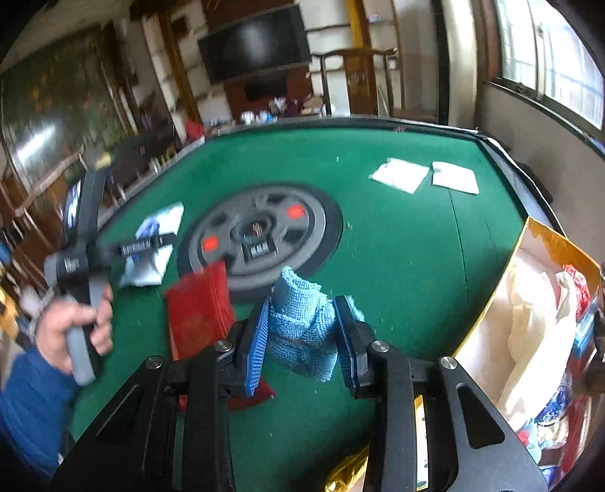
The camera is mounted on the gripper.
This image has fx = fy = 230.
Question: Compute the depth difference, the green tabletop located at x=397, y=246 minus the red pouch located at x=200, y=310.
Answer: The green tabletop located at x=397, y=246 is 4.6 cm farther back.

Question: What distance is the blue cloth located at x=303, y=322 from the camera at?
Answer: 10.5 cm from the camera.

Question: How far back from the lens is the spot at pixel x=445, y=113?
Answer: Its depth is about 142.8 cm.

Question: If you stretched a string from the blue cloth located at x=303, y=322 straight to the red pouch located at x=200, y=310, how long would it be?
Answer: Roughly 13.1 cm in a straight line.

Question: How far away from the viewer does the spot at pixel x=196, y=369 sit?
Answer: The camera is 6.2 cm from the spot at pixel x=196, y=369.

